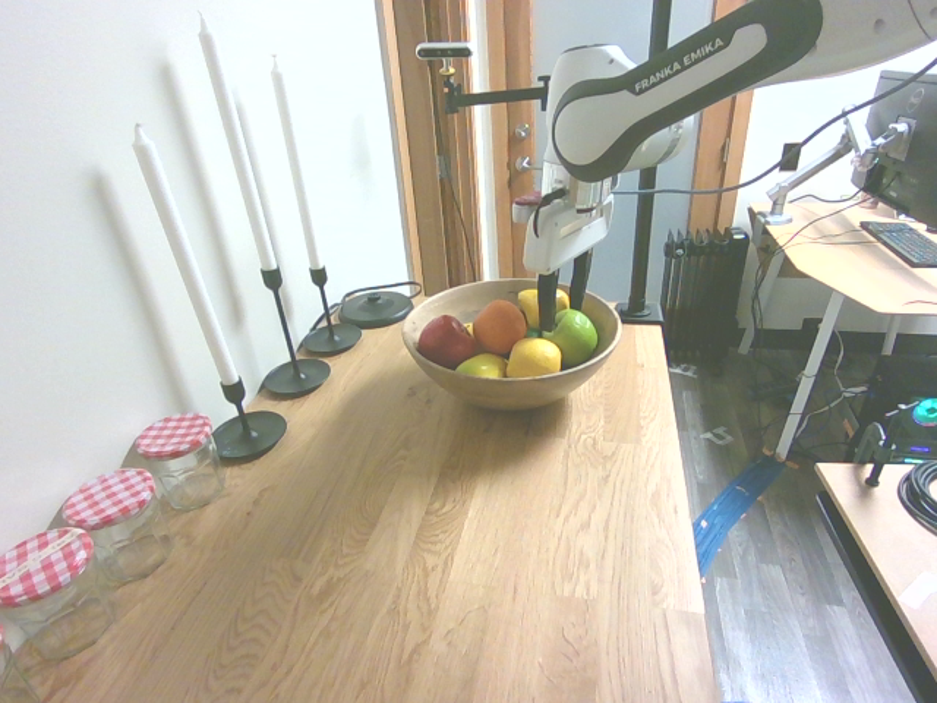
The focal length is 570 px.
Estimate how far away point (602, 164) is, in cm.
57.3
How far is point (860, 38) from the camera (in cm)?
44.6
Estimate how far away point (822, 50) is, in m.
0.454
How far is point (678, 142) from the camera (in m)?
0.629
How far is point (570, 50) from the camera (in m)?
0.647
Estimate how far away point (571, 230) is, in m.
0.740
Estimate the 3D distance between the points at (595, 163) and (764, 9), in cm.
18.1
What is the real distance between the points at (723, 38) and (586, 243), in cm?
33.7
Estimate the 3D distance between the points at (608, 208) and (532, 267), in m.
0.185
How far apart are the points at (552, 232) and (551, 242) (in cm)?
1.2
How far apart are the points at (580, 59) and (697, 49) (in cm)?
18.4
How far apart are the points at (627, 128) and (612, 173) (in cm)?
4.9
